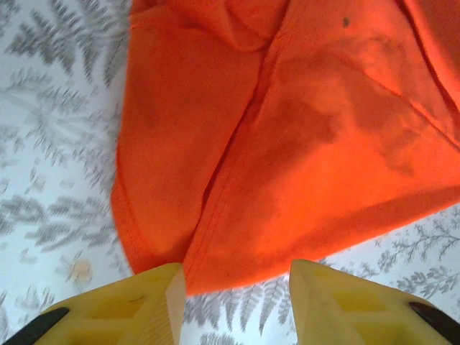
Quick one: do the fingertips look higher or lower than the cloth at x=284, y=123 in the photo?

lower

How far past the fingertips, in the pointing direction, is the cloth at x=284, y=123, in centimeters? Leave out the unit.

15.5

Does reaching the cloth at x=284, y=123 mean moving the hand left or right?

right

